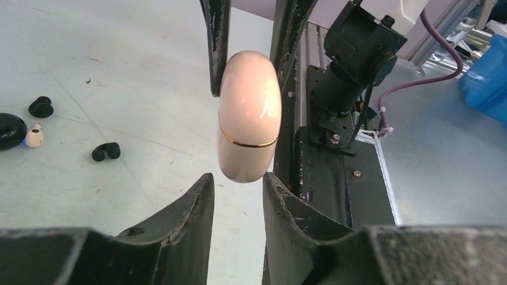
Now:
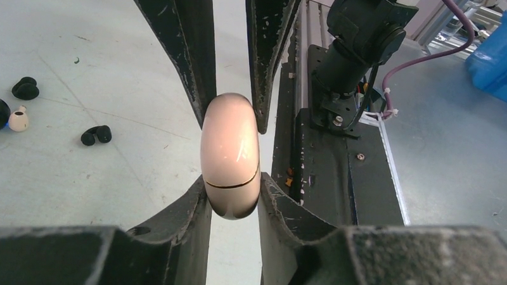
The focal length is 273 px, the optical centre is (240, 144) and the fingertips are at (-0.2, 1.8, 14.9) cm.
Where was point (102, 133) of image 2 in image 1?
[111, 149]
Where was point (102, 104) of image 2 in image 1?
[112, 122]
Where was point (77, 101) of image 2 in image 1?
[88, 119]
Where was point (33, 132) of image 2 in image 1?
[48, 148]
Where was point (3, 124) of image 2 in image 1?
[20, 141]
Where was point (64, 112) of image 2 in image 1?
[76, 129]
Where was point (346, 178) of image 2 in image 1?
[343, 194]
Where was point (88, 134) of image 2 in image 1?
[98, 150]
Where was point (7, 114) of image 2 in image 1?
[24, 132]
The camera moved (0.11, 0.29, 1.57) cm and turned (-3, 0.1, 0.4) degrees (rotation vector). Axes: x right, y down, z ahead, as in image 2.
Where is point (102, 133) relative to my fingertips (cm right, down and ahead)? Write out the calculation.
Match in image 1: (111, 149)
Lens distortion: small
With the camera's turn undone = (111, 149) rotated by (3, -0.1, -0.4) degrees = (110, 136)
Disparity in x = 110 - 102 = 8 px, too small to triangulate
Estimated depth ≈ 25.7 cm
Right of the camera = (x - centre x) · depth / focal length = (102 - 240) · 25.7 / 273 = -13.0 cm
Down from the camera = (y - centre y) · depth / focal length = (133 - 144) · 25.7 / 273 = -1.0 cm
Offset = (right, down, depth) - fingertips = (-13.0, -1.0, 25.7) - (-0.2, 1.8, 14.9) = (-12.8, -2.8, 10.8) cm
Would the fingertips close on that exact spot? no
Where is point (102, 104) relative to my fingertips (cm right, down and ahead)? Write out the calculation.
Match in image 1: (112, 122)
Lens distortion: small
With the camera's turn undone = (112, 122) rotated by (3, -0.1, -0.4) degrees = (111, 108)
Disparity in x = 111 - 102 = 9 px, too small to triangulate
Estimated depth ≈ 29.1 cm
Right of the camera = (x - centre x) · depth / focal length = (102 - 240) · 29.1 / 273 = -14.7 cm
Down from the camera = (y - centre y) · depth / focal length = (104 - 144) · 29.1 / 273 = -4.3 cm
Offset = (right, down, depth) - fingertips = (-14.7, -4.3, 29.1) - (-0.2, 1.8, 14.9) = (-14.5, -6.1, 14.2) cm
Would the fingertips close on that exact spot? no
